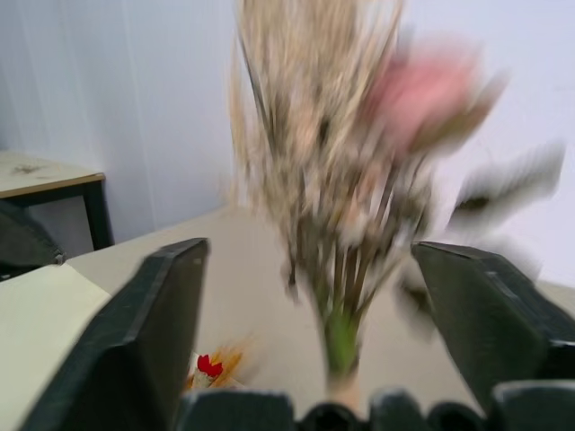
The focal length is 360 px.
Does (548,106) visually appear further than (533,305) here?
Yes

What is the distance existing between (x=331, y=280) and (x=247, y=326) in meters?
0.298

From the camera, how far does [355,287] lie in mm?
169

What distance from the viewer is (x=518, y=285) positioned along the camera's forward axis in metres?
0.069

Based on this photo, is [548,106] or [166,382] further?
[548,106]

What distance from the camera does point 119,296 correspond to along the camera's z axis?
6.8 cm

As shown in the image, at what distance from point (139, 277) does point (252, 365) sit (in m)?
0.327

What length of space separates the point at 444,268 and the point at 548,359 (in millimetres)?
32

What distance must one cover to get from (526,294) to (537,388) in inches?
0.81

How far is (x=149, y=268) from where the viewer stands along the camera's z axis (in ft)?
0.247

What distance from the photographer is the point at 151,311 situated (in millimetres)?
65

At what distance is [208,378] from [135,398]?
29.8cm

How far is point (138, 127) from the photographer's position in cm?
96.7

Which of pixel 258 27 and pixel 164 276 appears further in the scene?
pixel 258 27

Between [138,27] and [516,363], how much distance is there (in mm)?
1040

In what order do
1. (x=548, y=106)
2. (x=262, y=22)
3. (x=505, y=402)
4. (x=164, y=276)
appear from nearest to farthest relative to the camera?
(x=505, y=402)
(x=164, y=276)
(x=262, y=22)
(x=548, y=106)

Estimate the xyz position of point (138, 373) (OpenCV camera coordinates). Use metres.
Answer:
(-0.025, 0.028, 0.062)

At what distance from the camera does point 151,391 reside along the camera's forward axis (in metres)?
0.065

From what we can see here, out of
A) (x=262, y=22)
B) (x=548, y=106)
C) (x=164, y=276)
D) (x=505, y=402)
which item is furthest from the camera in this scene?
(x=548, y=106)

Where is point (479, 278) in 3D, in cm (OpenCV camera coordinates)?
(4.1, 1.3, 7.4)

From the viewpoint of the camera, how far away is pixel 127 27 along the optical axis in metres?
0.903

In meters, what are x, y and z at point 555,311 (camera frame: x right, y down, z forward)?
(0.049, 0.017, 0.063)

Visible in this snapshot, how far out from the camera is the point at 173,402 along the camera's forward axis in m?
0.074
